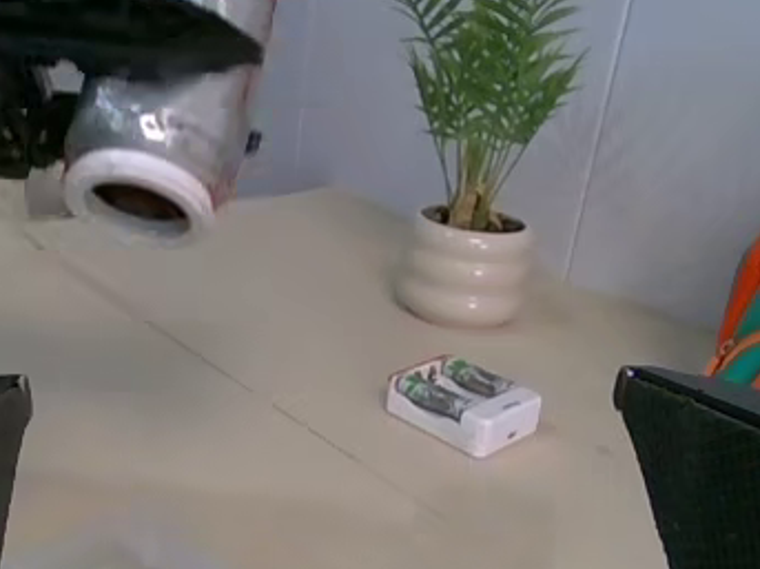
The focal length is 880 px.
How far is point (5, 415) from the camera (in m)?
0.10
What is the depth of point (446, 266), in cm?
64.4
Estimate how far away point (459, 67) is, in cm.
64.1
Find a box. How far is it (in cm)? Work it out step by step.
Location: (477, 410)
Endpoints: (401, 372), (527, 435)
Span in pixels = sqrt((527 - 401)^2 + (435 - 372)^2) = 141 px
Actual span: about 8.2 cm
Distance = focal length * actual span / span in pixels = 880 * 8.2 / 141 = 51.2 cm
